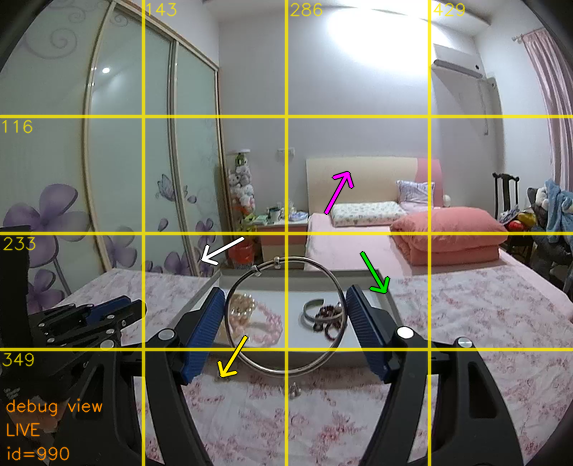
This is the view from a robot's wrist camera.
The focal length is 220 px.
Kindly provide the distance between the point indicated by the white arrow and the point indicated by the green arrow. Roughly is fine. 1.7 m.
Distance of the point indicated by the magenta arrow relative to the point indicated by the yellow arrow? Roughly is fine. 2.1 m.
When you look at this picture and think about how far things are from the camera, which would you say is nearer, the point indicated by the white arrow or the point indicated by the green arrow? The point indicated by the green arrow.
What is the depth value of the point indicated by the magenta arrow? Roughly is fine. 2.0 m.
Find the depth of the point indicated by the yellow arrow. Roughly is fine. 0.2 m.
